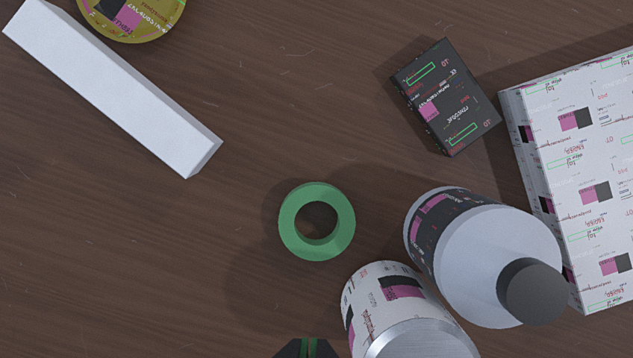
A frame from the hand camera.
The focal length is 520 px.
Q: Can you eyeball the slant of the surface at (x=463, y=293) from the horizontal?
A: ~53 deg
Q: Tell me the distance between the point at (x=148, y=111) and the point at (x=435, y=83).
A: ~0.191m
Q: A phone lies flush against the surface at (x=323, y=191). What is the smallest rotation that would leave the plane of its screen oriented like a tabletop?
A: ~0 deg
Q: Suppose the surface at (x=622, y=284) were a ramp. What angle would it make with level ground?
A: ~0 deg
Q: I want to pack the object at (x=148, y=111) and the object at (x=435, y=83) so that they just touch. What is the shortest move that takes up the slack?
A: ~0.127m
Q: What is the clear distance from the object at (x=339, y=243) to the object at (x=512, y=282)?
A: ~0.038m
